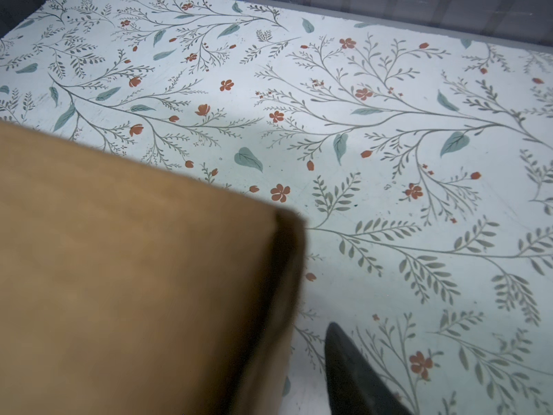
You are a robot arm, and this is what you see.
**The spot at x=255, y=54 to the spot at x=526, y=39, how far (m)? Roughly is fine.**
Somewhere around 0.31 metres.

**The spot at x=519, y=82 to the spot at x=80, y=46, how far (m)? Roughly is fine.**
Somewhere around 0.52 metres.

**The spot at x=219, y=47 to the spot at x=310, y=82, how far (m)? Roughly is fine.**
Somewhere around 0.13 metres.

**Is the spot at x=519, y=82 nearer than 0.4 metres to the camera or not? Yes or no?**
Yes.

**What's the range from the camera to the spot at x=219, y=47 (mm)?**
It's roughly 282 millimetres from the lens.

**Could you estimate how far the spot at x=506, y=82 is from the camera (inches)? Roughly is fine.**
Looks like 9 inches.

